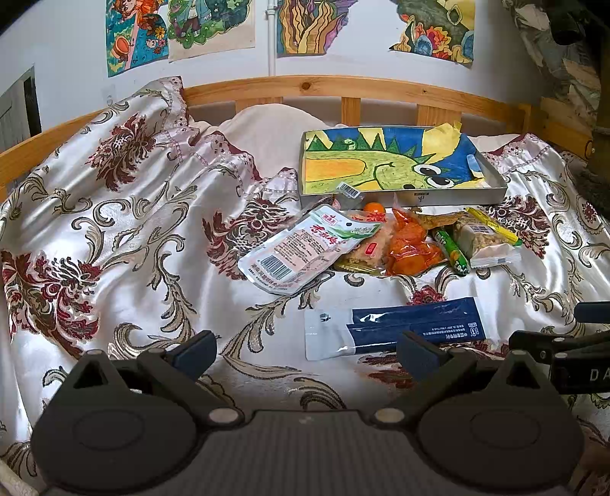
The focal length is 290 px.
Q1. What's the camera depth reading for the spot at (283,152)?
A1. Somewhere near 0.557 meters.

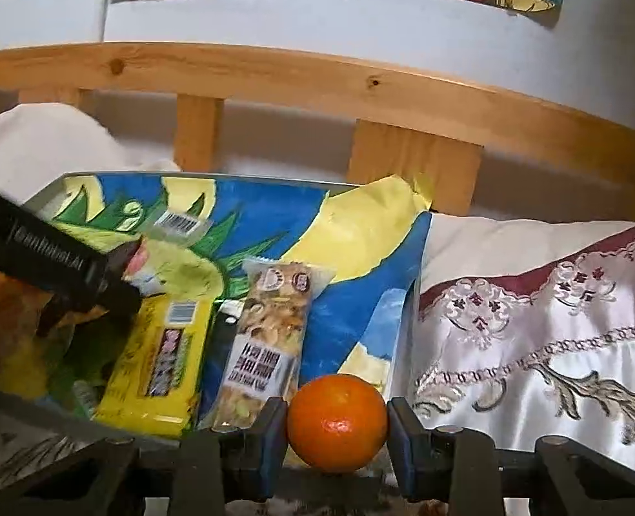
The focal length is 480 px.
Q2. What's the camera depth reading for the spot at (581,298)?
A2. Somewhere near 0.255 meters.

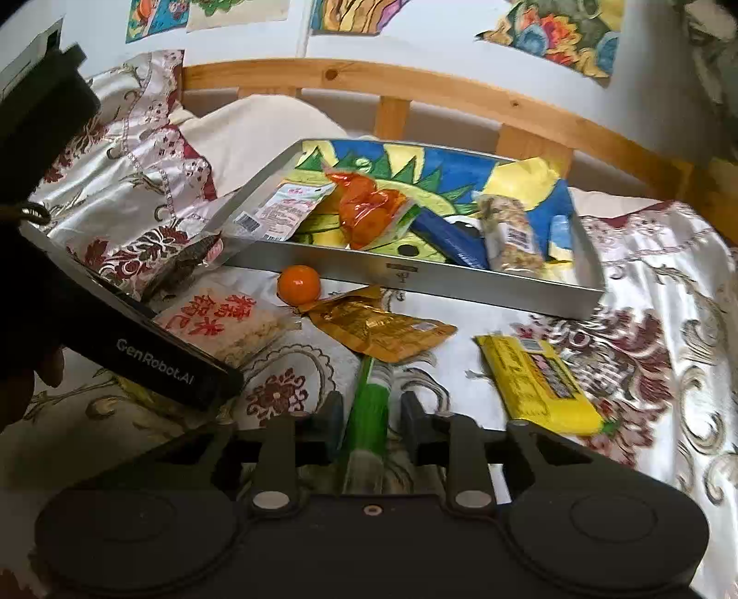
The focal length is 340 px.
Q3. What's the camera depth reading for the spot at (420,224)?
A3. Somewhere near 0.317 meters.

